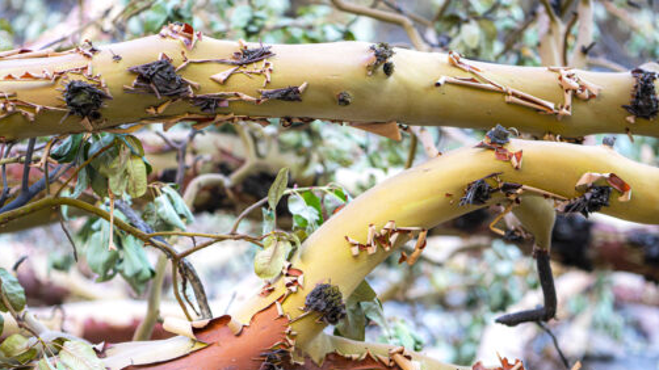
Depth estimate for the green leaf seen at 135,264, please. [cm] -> Roughly 191.9 centimeters from the viewpoint.
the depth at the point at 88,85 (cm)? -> Roughly 135.3 centimeters from the viewpoint.
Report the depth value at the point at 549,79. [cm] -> Its depth is about 150.9 centimeters.
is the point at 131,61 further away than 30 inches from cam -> Yes
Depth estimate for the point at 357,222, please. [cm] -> It's roughly 147.4 centimeters from the lens.
